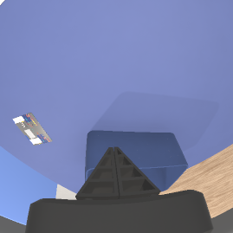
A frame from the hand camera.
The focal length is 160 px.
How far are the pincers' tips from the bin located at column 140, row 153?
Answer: 17 cm.
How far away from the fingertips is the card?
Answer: 24 cm.
